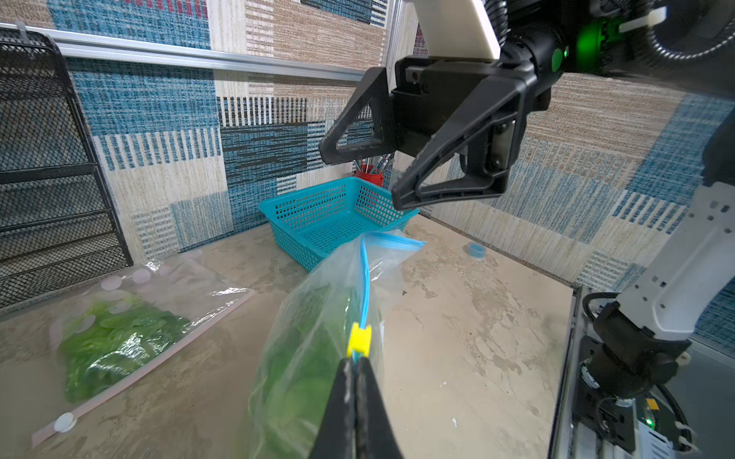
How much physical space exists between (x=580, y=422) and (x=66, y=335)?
0.741m

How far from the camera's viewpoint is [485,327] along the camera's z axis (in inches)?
20.22

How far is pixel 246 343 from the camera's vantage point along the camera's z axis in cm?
42.5

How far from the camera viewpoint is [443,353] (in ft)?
1.496

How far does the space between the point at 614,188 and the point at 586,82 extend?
0.757 feet

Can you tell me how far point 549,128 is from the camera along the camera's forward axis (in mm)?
625

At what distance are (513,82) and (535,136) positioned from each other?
649mm

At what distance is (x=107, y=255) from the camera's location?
0.505 meters

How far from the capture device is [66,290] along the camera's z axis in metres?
0.456

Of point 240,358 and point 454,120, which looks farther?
point 240,358

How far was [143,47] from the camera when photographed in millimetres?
413

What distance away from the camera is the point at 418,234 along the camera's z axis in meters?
0.778

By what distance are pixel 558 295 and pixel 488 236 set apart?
0.233m

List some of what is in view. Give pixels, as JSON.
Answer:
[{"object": "crinkled green chinese cabbages", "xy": [294, 381]}]

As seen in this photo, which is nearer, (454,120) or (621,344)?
(454,120)

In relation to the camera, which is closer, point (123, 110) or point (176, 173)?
point (123, 110)

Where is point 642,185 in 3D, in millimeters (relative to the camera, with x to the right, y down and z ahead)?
(619, -75, 552)

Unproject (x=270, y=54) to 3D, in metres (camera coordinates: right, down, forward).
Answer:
(-0.192, -0.356, 0.582)
